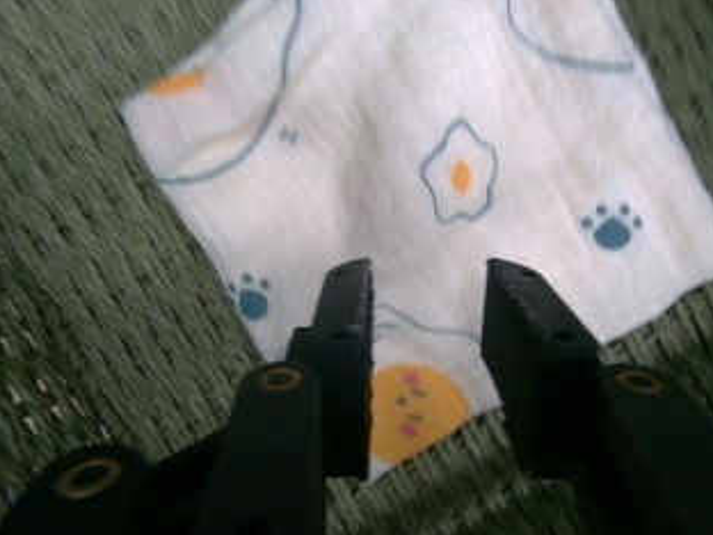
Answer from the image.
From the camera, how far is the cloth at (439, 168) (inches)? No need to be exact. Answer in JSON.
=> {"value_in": 6}
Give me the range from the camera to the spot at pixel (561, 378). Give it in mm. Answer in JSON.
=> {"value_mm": 72}
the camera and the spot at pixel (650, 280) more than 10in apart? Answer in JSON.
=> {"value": false}
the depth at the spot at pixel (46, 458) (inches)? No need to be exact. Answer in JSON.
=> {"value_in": 6}
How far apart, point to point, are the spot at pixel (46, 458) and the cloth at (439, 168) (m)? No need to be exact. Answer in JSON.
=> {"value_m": 0.15}
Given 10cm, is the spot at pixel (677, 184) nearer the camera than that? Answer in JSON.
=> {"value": false}
